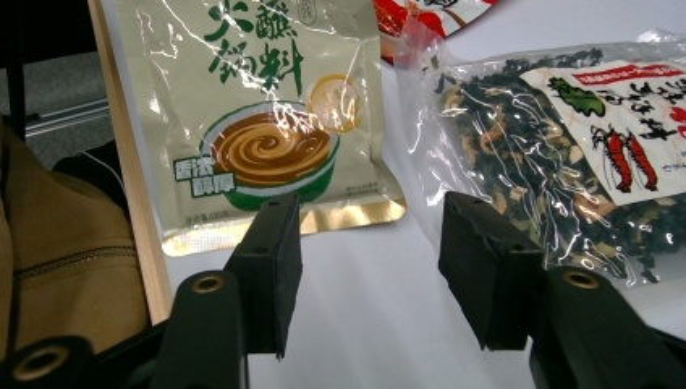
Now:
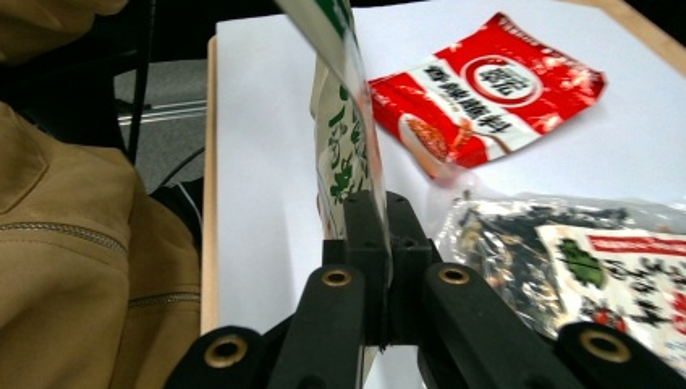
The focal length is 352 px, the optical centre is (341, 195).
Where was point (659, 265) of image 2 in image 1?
[646, 87]
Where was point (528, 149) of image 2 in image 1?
[481, 21]
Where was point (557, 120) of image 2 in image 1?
out of view
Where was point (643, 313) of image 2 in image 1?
[650, 130]
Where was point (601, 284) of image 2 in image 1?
[602, 111]
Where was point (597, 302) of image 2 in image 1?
[605, 128]
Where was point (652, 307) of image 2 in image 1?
[658, 123]
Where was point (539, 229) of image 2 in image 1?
[522, 76]
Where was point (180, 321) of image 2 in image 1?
[109, 280]
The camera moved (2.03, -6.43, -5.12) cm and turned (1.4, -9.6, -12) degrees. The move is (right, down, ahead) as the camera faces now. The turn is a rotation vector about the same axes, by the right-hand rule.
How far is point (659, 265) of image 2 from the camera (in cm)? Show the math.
Same point in image 1: (646, 87)
Lens distortion: small
Without the rotation = (646, 87) rotated by (-1.4, 9.6, 12) degrees = (785, 161)
Parallax in x = 785 - 659 = 126 px
Pixels from centre = 785 - 341 = 444 px
Depth = (focal length * move right - pixels from centre * move ahead) / parallax = (352 * 2.03 - 444 * (-5.12)) / 126 = (714.56 - (-2273.28)) / 126 = 2987.84 / 126 = 23.7 cm
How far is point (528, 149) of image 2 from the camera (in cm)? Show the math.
Same point in image 1: (481, 21)
Lens distortion: small
Without the rotation = (481, 21) rotated by (-1.4, 9.6, 12) degrees = (589, 57)
Parallax in y = 57 - 149 = -92 px
Pixels from centre = 57 - 195 = -138 px
Depth = (focal length * move down - pixels from centre * move ahead) / parallax = (352 * (-6.43) - (-138) * (-5.12)) / (-92) = (-2263.36 - 706.56) / (-92) = -2969.92 / (-92) = 32.3 cm
